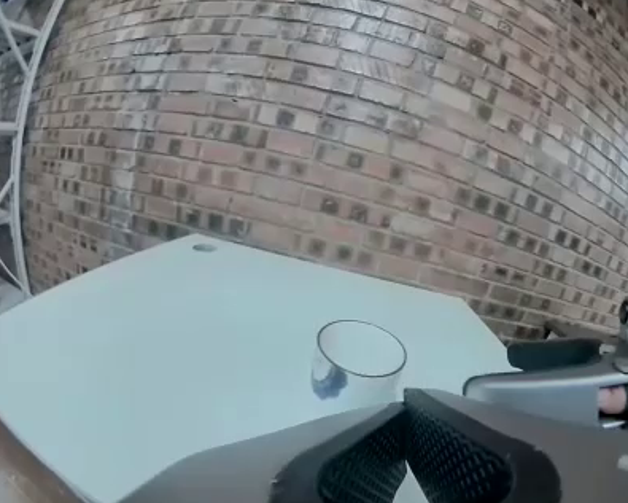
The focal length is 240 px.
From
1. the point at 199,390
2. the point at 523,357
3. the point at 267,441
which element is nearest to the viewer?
the point at 267,441

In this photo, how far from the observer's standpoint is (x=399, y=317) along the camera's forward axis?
1.456 feet

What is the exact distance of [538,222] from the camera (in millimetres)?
508

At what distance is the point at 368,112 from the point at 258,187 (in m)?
0.338

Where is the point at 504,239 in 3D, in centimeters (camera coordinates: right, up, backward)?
(53.9, 4.4, -54.5)

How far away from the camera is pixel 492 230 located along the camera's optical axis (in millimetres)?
548

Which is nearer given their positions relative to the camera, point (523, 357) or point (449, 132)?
point (523, 357)

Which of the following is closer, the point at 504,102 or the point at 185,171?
the point at 504,102

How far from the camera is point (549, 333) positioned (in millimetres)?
545

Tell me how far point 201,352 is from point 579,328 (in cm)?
115.4

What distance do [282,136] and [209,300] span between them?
17.14 inches

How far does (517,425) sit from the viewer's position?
0.159 ft

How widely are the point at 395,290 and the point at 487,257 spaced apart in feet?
0.985

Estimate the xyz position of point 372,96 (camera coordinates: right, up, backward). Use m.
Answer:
(0.124, 0.395, -0.545)

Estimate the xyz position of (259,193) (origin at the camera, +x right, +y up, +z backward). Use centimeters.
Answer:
(-14.5, 15.2, -65.7)

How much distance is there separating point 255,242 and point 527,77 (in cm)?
91.5

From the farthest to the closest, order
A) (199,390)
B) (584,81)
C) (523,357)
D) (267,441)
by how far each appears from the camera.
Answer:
(584,81)
(199,390)
(523,357)
(267,441)

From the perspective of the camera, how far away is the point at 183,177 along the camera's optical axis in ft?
2.262

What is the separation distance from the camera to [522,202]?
1.673 ft

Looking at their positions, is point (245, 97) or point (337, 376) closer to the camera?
point (337, 376)

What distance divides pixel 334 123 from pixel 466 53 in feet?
1.357

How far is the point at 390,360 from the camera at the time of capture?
0.651 ft

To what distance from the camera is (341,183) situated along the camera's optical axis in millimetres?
609
